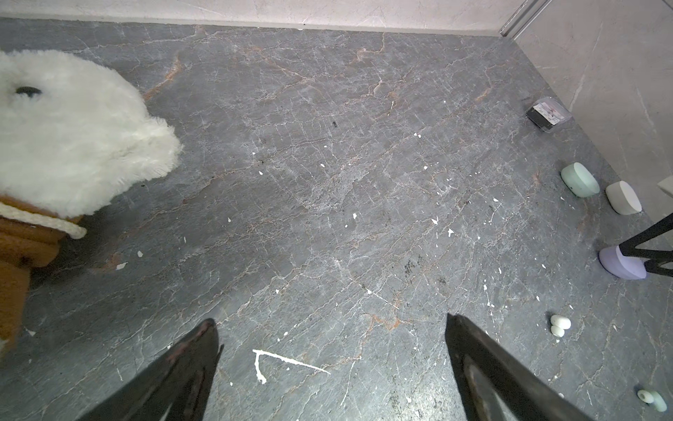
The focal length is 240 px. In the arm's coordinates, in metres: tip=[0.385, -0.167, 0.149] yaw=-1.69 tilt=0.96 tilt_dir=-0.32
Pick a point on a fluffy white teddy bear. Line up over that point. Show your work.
Fluffy white teddy bear: pixel (73, 139)
Spot straight below the gripper: (293, 331)
Error right in the picture ≈ -0.153 m
Error up in the picture ≈ 0.102 m
Picture right, in the arm's axes = (cos(yaw), sin(yaw)) = (cos(-1.69), sin(-1.69)) = (-0.119, -0.993)
Picture up, in the arm's axes = (-sin(yaw), cos(yaw)) = (0.993, -0.119)
Move = error right · picture right + error up · picture up = -0.153 · (-0.119, -0.993) + 0.102 · (0.993, -0.119) = (0.119, 0.140) m
Target = tip + move = (0.385, -0.167) + (0.119, 0.140) = (0.504, -0.027) m
Length of the move = √(0.119² + 0.140²) = 0.184 m
Already lined up (within 0.02 m)? 0.184 ≥ 0.02, so no
